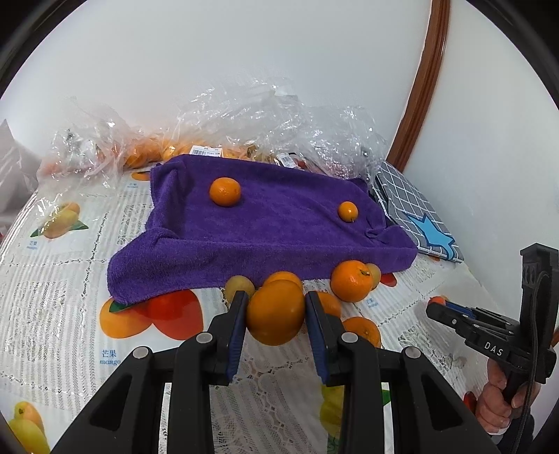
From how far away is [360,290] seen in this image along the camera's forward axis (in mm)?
186

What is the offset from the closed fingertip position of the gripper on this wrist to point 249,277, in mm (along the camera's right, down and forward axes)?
(-22, -5, 50)

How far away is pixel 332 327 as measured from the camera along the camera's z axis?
86 mm

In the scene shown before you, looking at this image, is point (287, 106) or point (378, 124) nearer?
point (287, 106)

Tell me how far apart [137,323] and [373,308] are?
0.724 feet

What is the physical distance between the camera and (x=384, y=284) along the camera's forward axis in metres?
0.245

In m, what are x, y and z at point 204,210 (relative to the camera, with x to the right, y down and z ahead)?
(-0.086, -0.039, 0.248)

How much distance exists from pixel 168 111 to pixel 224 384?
474mm

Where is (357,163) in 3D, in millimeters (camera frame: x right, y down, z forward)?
(180, -175, 429)

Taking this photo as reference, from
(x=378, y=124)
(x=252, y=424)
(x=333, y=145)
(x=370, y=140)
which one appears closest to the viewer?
(x=252, y=424)

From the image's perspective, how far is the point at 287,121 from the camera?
1.343 ft

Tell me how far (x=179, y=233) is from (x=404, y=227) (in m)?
0.369

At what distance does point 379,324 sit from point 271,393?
0.433 ft

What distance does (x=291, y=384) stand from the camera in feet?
0.414

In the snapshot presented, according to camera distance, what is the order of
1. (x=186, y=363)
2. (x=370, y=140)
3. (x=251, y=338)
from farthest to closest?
(x=370, y=140) > (x=251, y=338) > (x=186, y=363)

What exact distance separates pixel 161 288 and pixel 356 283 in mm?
168

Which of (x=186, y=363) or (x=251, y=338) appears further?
(x=251, y=338)

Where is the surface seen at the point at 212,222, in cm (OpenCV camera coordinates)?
(-7.2, -2.3, 23.5)

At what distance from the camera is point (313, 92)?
1.446 feet

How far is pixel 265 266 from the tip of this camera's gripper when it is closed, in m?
0.053

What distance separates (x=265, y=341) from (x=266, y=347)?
4.8 centimetres

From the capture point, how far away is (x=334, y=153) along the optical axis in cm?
43.4

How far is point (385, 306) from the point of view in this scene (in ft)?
0.701

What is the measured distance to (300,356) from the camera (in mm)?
146

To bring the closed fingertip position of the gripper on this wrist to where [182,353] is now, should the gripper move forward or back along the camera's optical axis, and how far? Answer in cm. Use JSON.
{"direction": "back", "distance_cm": 6.5}

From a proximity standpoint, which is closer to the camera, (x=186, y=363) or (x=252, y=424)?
(x=186, y=363)

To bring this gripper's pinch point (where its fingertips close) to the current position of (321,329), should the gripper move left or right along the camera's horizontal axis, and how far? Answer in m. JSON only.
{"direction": "right", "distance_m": 0.019}
